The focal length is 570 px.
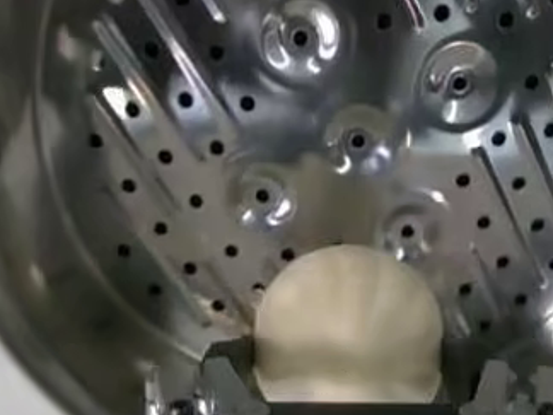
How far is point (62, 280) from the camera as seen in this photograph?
0.831 ft

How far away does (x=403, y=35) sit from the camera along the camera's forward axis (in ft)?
0.785

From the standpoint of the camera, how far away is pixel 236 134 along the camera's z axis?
25.9 centimetres

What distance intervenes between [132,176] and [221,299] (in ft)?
0.247

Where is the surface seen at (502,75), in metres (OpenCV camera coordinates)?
(0.100, -0.058, 0.243)

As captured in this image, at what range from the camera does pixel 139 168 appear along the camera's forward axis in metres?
0.266

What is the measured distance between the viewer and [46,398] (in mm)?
225

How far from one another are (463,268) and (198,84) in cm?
15.5

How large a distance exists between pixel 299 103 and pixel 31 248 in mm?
128

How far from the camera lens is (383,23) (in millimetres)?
240

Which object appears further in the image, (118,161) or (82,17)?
(118,161)

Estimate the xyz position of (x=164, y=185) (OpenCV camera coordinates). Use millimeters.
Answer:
(-51, -10, 269)

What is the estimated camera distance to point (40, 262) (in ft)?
0.799

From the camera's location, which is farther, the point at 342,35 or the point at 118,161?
the point at 118,161

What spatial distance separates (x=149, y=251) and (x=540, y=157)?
19.2cm

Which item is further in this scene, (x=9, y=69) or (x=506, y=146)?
(x=506, y=146)

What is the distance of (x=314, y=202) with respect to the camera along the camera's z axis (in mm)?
269

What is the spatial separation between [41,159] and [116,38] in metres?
0.061

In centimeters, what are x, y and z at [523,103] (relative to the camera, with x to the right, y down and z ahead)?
(11.1, -4.7, 24.7)

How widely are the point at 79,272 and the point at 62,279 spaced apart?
0.047 feet

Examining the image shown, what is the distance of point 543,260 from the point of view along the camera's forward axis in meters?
0.272
